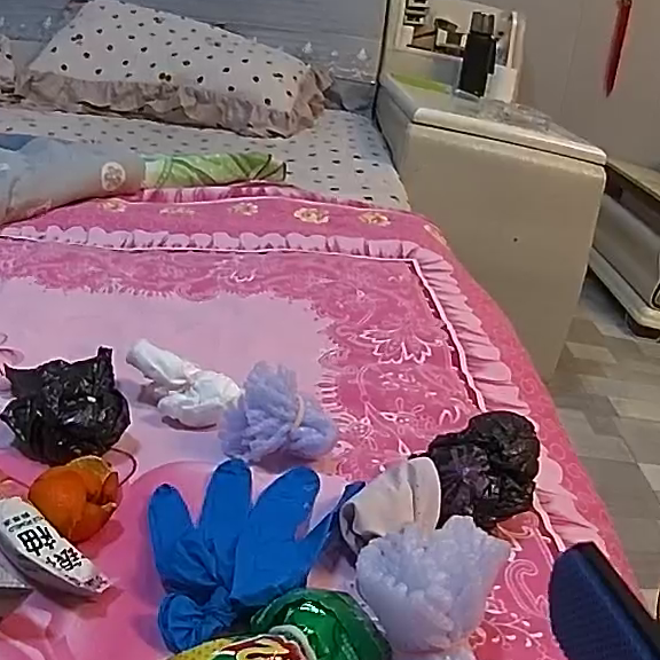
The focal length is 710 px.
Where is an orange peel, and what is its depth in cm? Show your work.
Position in the image: (75, 496)
Edges: (55, 466), (108, 522)
Apparent span = sqrt((108 - 55)^2 + (522 - 466)^2) = 77 px
Actual span: about 4.1 cm
Depth = focal length * actual span / apparent span = 710 * 4.1 / 77 = 37.8 cm
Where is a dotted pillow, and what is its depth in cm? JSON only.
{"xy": [175, 64], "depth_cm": 173.4}
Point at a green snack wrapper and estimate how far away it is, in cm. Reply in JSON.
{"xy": [279, 654], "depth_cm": 24.3}
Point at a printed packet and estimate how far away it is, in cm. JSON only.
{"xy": [32, 540], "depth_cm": 31.3}
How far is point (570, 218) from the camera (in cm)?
140.5
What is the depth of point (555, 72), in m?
2.325
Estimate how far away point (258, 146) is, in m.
1.560
